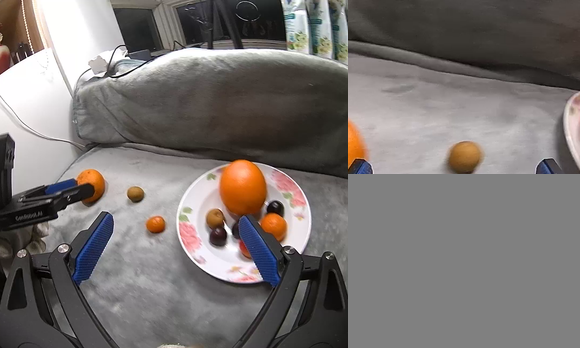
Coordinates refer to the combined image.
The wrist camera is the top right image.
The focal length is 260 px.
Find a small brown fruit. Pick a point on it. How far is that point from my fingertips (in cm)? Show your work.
Where the fingertips would meet: at (454, 161), depth ≈ 13.1 cm
Small brown fruit: at (465, 158), depth ≈ 20.6 cm
Forward = object depth - fingertip depth = 20.6 - 13.1 = 7.5 cm
Right of the fingertips ≈ 0.9 cm
Down from the fingertips ≈ 1.8 cm
Total distance = sqrt(forward^2 + right^2 + down^2) = sqrt(7.5^2 + 0.9^2 + 1.8^2) = 7.8 cm
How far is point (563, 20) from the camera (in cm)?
26.3
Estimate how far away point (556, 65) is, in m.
0.313
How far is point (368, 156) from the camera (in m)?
0.206
